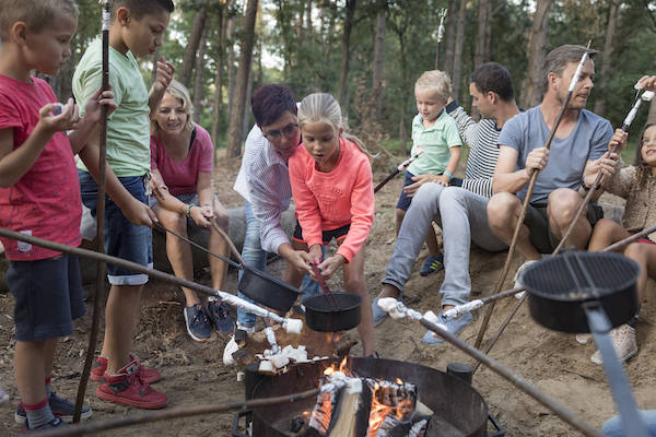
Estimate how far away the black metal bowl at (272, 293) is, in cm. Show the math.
Endpoints: (239, 280), (295, 302)
Real size: about 27.6 cm
Size in pixels = sqrt((295 - 239)^2 + (302 - 280)^2) = 60 px
Focal length: about 550 px
Distance from the camera = focal length * real size / size in pixels = 550 * 27.6 / 60 = 253.0 cm
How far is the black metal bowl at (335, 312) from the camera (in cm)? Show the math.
Endpoints: (304, 312), (360, 312)
Real size: about 23.9 cm
Size in pixels = 360 - 304 = 56 px
Distance from the camera = focal length * real size / size in pixels = 550 * 23.9 / 56 = 234.7 cm
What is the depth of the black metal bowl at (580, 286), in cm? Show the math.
Endpoints: (525, 292), (637, 292)
Real size: about 26.2 cm
Size in pixels = 637 - 525 = 112 px
Distance from the camera = focal length * real size / size in pixels = 550 * 26.2 / 112 = 128.7 cm
